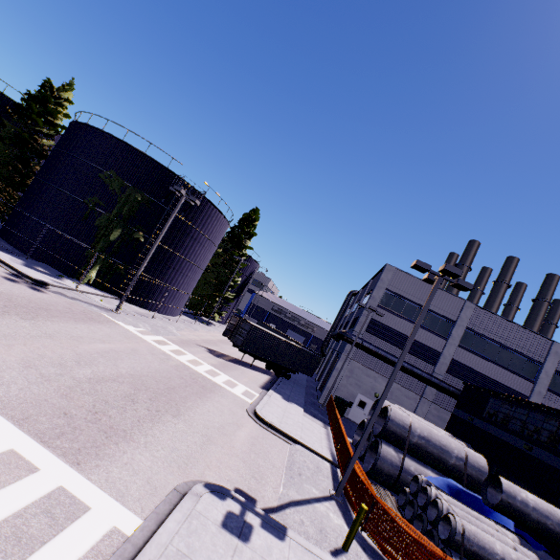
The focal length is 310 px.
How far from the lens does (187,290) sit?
3341 centimetres

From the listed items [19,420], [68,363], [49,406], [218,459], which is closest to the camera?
[19,420]

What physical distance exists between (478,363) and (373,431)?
53.6 ft

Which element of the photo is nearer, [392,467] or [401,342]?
[392,467]

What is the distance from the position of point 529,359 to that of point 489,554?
23.9 metres

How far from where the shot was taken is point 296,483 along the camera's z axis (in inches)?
445

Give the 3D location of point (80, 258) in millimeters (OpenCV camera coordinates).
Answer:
(-16500, -1705, 25164)

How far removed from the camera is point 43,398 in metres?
8.62

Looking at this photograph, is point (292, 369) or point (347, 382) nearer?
point (347, 382)

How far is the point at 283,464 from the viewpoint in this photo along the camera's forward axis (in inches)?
496

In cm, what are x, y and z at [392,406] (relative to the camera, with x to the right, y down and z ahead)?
(719, 808, 1952)

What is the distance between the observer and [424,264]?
12.9 meters

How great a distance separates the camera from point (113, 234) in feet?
81.5

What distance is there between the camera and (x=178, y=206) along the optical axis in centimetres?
2289

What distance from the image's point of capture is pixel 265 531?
7.69 meters

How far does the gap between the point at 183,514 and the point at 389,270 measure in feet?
91.2

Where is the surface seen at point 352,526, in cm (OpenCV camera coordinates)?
(215, 731, 902)

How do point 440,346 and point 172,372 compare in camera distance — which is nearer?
point 172,372

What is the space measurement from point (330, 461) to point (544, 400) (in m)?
24.2

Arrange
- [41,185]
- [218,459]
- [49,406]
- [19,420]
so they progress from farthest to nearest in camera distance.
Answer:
[41,185]
[218,459]
[49,406]
[19,420]

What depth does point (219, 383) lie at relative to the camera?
18.9 m

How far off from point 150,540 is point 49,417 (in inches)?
176

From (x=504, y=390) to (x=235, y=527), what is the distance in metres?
29.9
